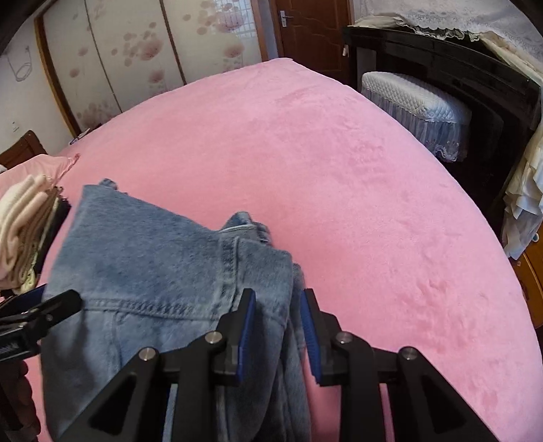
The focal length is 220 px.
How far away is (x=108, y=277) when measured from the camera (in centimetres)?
13.7

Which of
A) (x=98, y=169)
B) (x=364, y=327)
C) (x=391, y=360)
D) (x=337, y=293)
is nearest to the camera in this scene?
(x=391, y=360)

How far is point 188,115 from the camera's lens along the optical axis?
0.567 metres

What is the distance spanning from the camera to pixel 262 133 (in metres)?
0.367

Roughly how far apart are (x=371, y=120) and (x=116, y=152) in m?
0.698

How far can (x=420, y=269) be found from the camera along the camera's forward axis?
163 mm

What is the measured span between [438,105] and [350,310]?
3.335 ft

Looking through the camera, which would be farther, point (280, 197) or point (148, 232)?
point (280, 197)

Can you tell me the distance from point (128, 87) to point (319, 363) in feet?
7.804

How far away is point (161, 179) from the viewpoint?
341 mm

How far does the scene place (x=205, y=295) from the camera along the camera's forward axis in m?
0.142

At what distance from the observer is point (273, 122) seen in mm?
390

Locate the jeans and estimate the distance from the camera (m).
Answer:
[161,263], 0.154 m

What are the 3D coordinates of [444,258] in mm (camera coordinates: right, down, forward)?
(167, 33, 164)

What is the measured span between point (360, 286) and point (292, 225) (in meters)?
0.090

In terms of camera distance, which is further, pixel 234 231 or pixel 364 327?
pixel 234 231

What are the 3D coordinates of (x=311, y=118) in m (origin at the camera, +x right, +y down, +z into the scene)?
(0.072, -0.191, 0.374)

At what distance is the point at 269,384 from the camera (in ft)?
0.330
